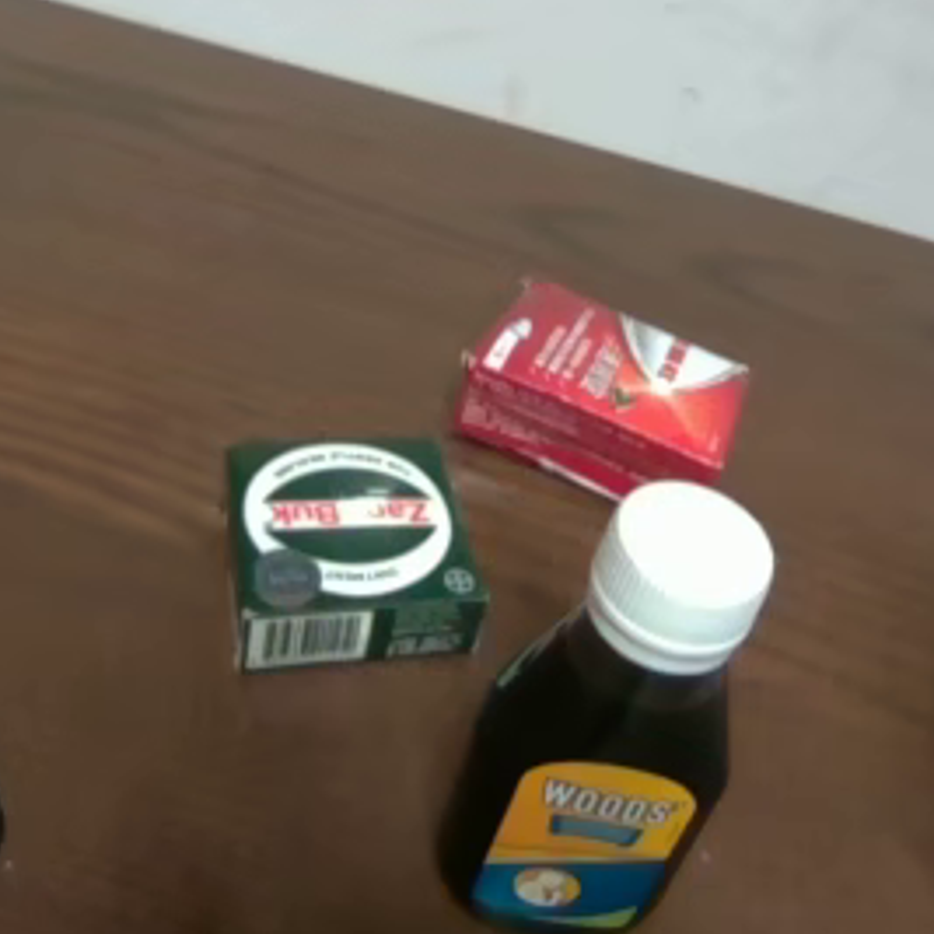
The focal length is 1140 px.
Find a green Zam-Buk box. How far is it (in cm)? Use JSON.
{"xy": [362, 585], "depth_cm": 28.8}
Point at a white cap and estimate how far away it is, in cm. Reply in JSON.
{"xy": [687, 561], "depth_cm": 19.5}
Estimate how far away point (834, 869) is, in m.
0.281
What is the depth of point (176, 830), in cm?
25.1
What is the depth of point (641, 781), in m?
0.214
